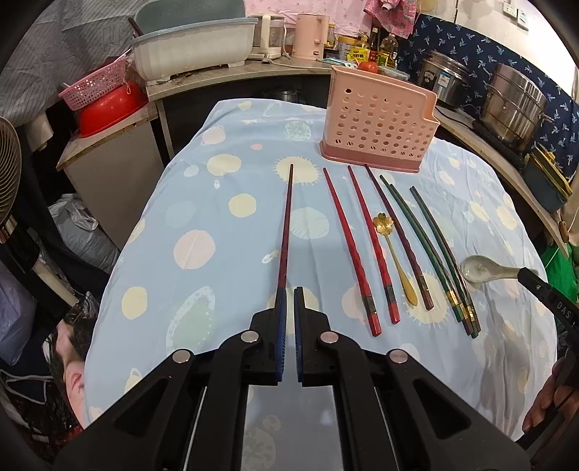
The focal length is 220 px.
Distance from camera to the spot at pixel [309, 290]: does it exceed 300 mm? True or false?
false
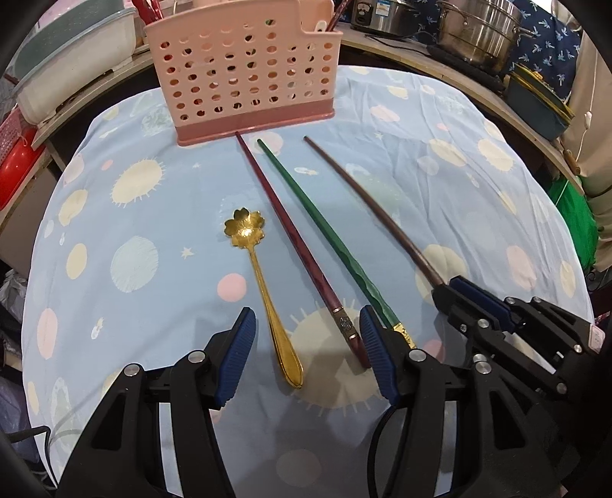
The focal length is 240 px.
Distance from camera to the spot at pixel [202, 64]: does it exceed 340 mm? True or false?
false
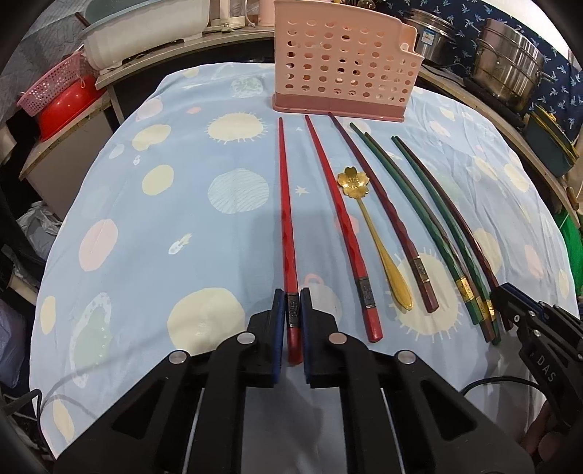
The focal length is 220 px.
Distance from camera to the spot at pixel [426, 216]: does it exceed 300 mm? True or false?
false
